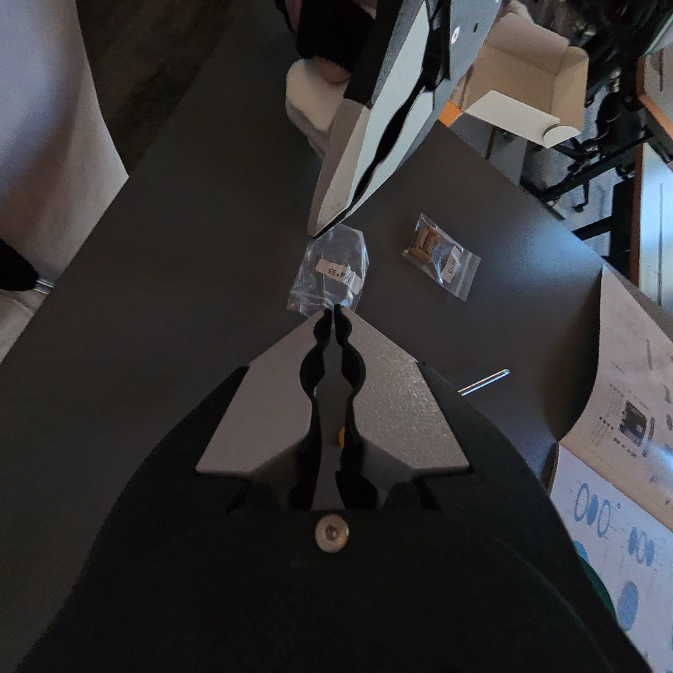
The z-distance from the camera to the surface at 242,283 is 15.5 centimetres.
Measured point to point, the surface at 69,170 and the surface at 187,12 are 188.8 centimetres apart.
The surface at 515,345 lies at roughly 23.2 centimetres from the camera.
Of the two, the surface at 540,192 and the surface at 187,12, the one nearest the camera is the surface at 187,12.
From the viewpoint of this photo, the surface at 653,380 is 28.9 centimetres away.
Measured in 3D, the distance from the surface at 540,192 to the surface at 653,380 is 265.2 centimetres.
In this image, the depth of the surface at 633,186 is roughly 137.6 centimetres.
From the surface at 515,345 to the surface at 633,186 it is 188.5 centimetres.
